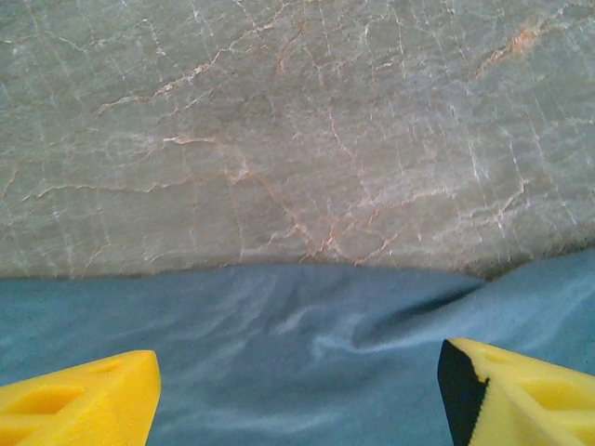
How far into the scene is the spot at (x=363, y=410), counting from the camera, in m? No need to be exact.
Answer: 0.18m, roughly.
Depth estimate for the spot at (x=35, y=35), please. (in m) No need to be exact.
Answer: That's 0.17m.
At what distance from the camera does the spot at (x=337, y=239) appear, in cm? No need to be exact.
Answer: 18cm from the camera.
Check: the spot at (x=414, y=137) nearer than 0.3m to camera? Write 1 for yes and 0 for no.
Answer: 1
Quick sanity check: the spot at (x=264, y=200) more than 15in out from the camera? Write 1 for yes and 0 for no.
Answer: 0
